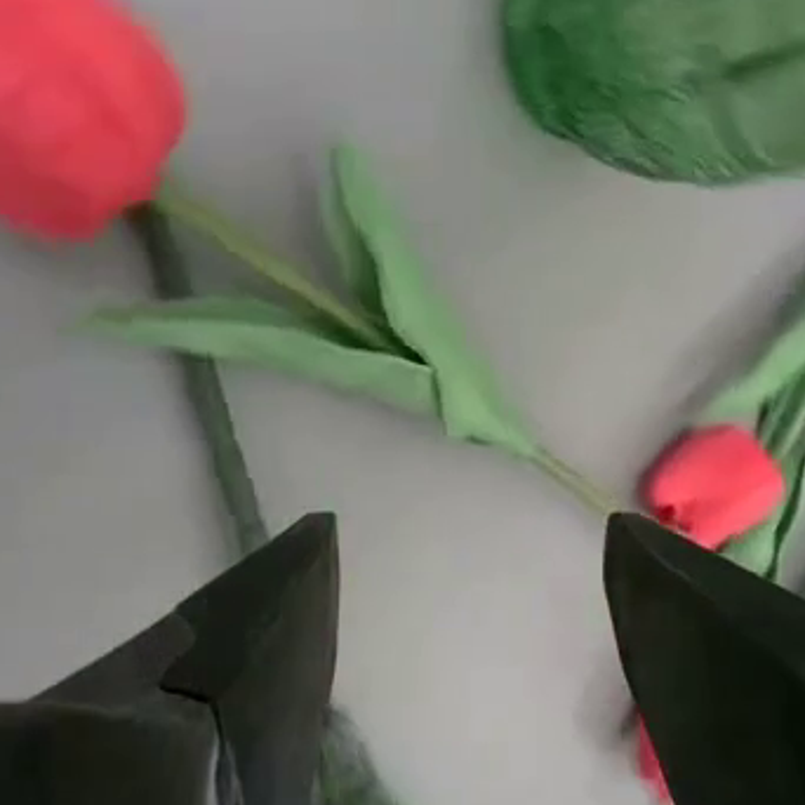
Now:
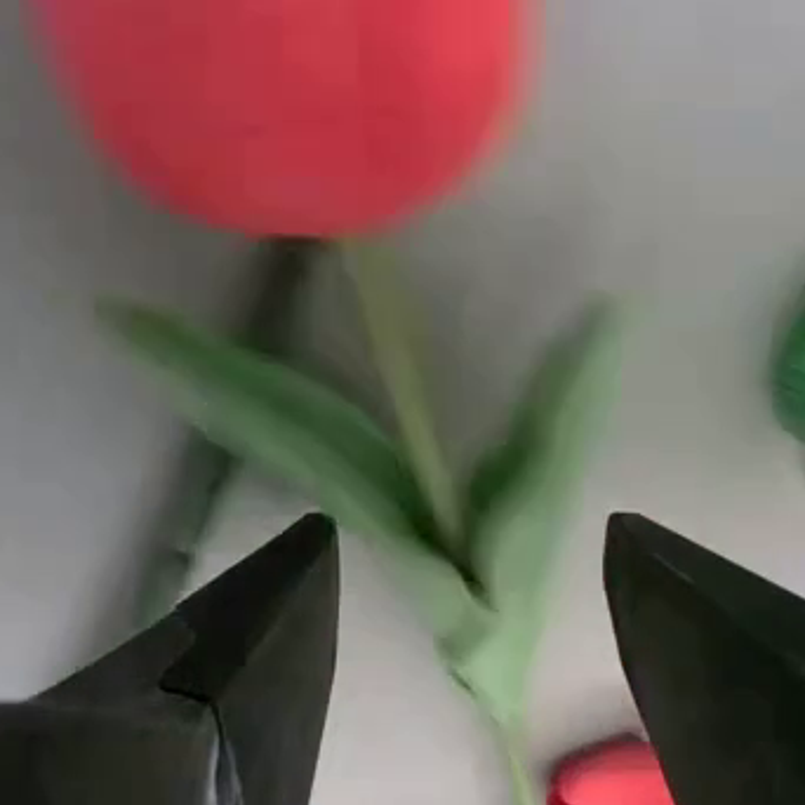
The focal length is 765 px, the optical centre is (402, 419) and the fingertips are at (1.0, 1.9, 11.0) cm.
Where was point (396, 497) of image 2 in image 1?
[323, 336]
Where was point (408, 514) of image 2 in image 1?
[339, 341]
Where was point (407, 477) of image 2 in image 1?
[323, 320]
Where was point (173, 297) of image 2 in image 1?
[109, 290]
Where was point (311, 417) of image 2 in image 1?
[238, 310]
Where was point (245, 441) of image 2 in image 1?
[205, 350]
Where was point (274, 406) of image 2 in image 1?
[207, 317]
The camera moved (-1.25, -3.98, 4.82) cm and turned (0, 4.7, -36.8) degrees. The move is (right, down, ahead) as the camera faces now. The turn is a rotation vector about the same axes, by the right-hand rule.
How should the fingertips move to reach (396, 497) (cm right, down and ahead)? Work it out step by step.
In image 1: (323, 336)
Lens distortion: small
Corrected for the turn = (323, 336) rotated by (0, -4.7, 36.8) degrees = (330, 285)
Parallax in y = 285 - 497 = -212 px
Pixels from centre = 285 - 419 = -134 px
Depth = (focal length · move down - pixels from centre · move ahead) / parallax = (765 · (-3.98) - (-134) · 4.82) / (-212) = (-3044.7 - (-645.88)) / (-212) = -2398.82 / (-212) = 11.3 cm
Right of the camera = (x - centre x) · depth / focal length = (396 - 402) · 11.3 / 765 = -0.1 cm
Down from the camera = (y - centre y) · depth / focal length = (497 - 419) · 11.3 / 765 = 1.2 cm
From the fingertips = (right, down, depth) - fingertips = (-0.1, 1.2, 11.3) - (1.0, 1.9, 11.0) = (-1.1, -0.7, 0.3) cm
Would the fingertips close on that exact spot? maybe
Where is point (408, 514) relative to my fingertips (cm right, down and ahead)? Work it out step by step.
In image 1: (339, 341)
Lens distortion: small
Corrected for the turn = (339, 341) rotated by (0, -4.7, 36.8) degrees = (340, 299)
Parallax in y = 299 - 514 = -215 px
Pixels from centre = 299 - 419 = -120 px
Depth = (focal length · move down - pixels from centre · move ahead) / parallax = (765 · (-3.98) - (-120) · 4.82) / (-215) = (-3044.7 - (-578.4)) / (-215) = -2466.3 / (-215) = 11.5 cm
Right of the camera = (x - centre x) · depth / focal length = (408 - 402) · 11.5 / 765 = 0.1 cm
Down from the camera = (y - centre y) · depth / focal length = (514 - 419) · 11.5 / 765 = 1.4 cm
From the fingertips = (right, down, depth) - fingertips = (0.1, 1.4, 11.5) - (1.0, 1.9, 11.0) = (-0.9, -0.5, 0.5) cm
Would the fingertips close on that exact spot? maybe
